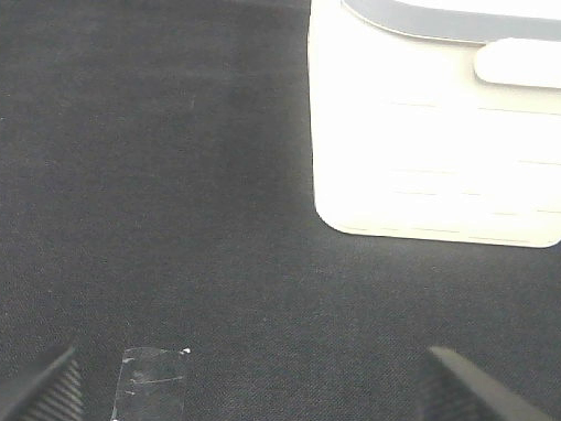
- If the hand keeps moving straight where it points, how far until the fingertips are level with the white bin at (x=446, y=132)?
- 27.8 centimetres
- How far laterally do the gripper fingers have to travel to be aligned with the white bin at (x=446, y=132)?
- Right 14.2 centimetres
